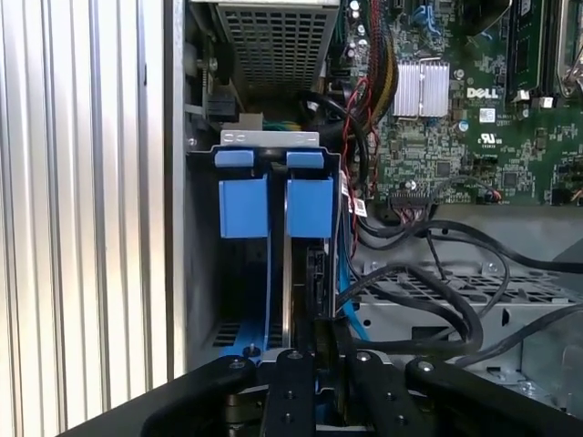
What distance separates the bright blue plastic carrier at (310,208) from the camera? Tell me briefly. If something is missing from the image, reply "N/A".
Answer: Its depth is about 164 millimeters.
